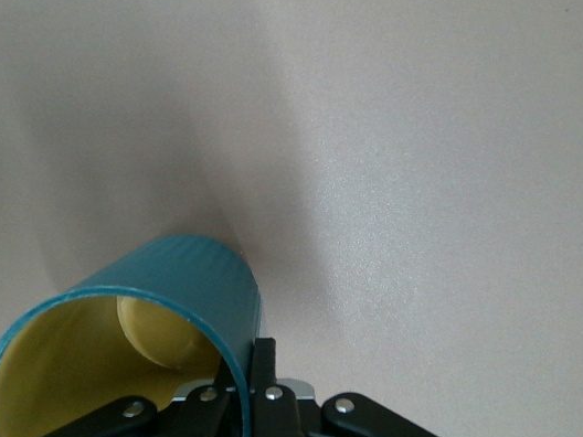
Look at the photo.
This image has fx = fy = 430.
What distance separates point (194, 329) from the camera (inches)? ~8.3 in.
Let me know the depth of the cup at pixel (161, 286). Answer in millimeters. ~126 mm.
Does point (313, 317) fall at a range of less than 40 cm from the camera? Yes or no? Yes.
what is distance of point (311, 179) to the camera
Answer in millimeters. ~212 mm.
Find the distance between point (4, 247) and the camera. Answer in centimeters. ~21.0 cm.
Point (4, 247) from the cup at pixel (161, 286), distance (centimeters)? ~13.6 cm.
